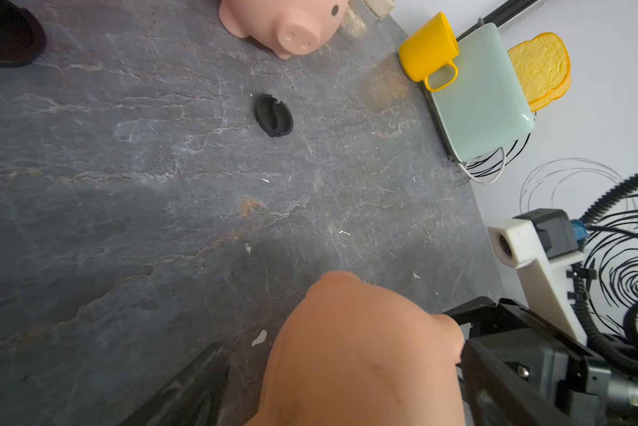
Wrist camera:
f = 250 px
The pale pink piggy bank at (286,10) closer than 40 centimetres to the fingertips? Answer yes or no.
Yes.
